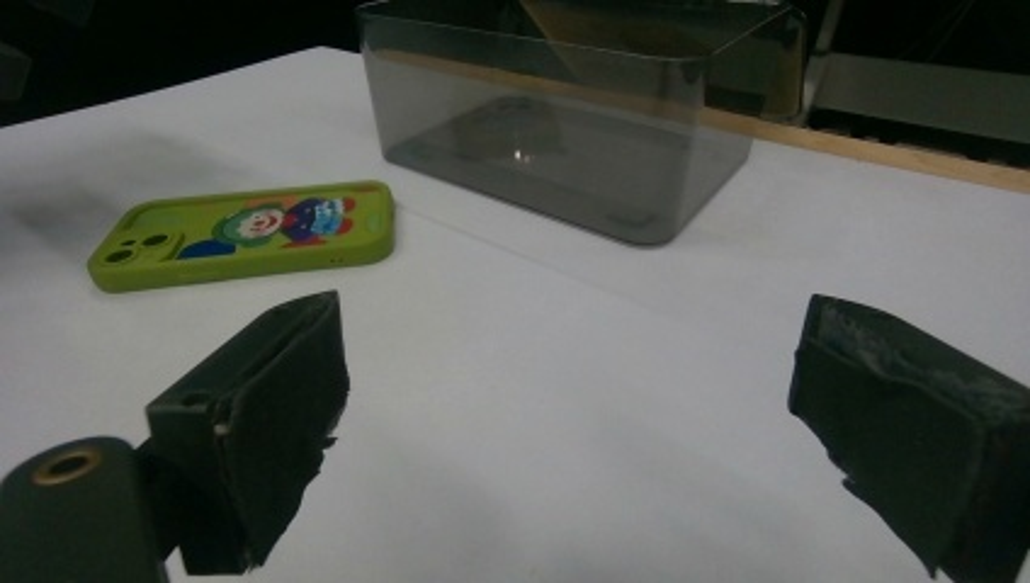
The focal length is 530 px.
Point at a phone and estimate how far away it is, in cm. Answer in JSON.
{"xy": [195, 239], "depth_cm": 28.3}
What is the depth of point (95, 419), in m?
0.202
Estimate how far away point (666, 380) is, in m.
0.212
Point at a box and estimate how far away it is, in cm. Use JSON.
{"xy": [547, 100], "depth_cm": 27.2}
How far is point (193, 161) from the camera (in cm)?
38.9
